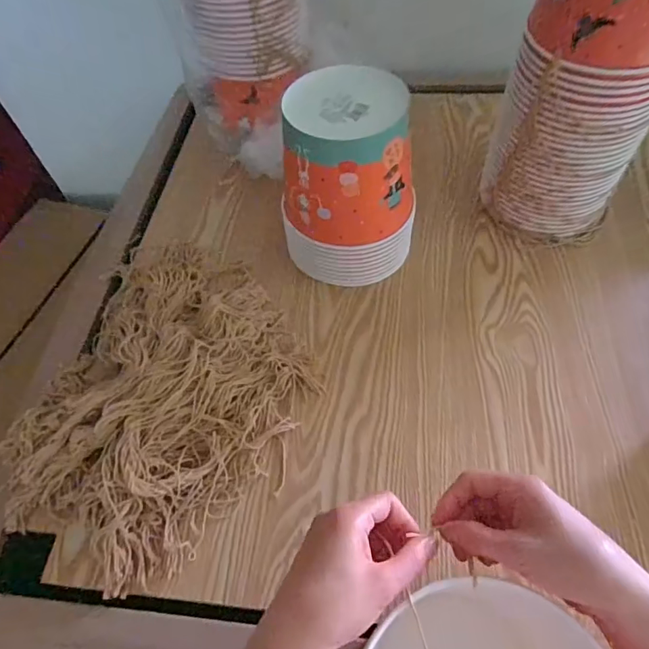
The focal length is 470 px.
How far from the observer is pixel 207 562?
43.6cm

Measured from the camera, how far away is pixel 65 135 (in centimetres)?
125.8

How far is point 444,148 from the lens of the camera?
2.443 ft

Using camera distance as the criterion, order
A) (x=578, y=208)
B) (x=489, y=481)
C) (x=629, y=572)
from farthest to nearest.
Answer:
1. (x=578, y=208)
2. (x=489, y=481)
3. (x=629, y=572)

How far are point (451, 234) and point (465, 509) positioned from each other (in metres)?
0.405

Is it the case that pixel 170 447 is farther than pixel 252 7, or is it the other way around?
pixel 252 7

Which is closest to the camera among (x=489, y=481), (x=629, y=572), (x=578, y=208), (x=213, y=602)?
(x=629, y=572)

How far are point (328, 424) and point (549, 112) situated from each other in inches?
16.04

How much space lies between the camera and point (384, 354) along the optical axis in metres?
0.547

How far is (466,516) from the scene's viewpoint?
337 mm

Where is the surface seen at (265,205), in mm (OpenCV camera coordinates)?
(-87, -175, 687)

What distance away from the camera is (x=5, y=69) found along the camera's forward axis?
1.142m

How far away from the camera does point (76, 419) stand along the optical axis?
462 millimetres

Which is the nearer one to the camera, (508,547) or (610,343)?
(508,547)

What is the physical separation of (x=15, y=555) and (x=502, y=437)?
49.7 centimetres

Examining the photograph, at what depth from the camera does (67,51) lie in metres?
1.157

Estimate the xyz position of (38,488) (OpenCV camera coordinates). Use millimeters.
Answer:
(-277, 159, 453)

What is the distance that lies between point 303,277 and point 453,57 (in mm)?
956

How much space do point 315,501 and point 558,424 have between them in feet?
0.870

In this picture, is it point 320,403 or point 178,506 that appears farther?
point 320,403

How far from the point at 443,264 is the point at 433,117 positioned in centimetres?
31.9

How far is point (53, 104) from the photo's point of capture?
1216mm

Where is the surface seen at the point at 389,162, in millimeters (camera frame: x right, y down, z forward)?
(65, -164, 473)
